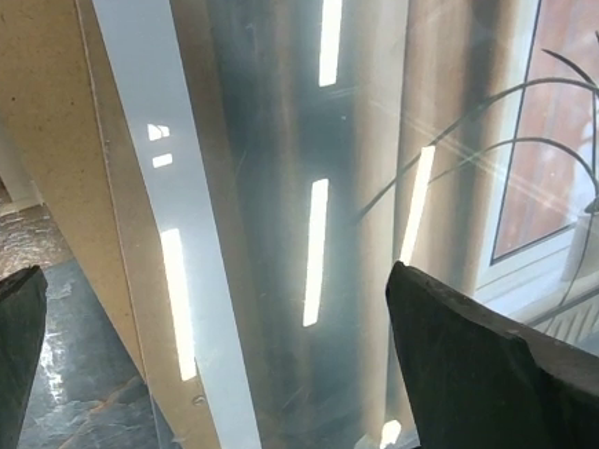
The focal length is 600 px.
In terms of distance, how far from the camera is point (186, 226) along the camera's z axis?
0.561 feet

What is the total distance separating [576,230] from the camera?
0.935ft

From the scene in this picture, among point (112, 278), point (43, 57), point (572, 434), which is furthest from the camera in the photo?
point (112, 278)

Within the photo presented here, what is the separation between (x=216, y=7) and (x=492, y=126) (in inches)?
4.54

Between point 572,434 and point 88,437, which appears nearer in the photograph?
point 572,434

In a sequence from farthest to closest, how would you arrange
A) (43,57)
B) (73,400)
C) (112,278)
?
(73,400) → (112,278) → (43,57)

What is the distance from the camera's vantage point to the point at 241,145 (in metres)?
0.163

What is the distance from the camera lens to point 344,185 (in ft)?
0.632

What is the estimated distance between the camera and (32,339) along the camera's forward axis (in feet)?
0.433

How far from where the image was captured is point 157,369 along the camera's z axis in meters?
0.205

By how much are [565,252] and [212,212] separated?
0.623 ft

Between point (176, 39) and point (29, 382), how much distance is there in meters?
0.086

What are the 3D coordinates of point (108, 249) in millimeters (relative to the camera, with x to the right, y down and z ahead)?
(-54, 7, 163)

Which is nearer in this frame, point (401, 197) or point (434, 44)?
point (434, 44)

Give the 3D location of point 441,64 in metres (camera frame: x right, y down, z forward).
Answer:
(0.042, -0.048, 0.183)

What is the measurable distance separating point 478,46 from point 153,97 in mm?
103

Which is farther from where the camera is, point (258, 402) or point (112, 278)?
point (258, 402)

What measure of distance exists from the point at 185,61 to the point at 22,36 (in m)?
0.037

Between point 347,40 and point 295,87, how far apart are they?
18mm

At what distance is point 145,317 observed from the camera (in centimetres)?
18.6

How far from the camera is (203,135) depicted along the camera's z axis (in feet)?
0.508

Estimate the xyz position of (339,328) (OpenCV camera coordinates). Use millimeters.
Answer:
(15, 42, 245)

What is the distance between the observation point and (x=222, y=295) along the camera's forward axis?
0.198m
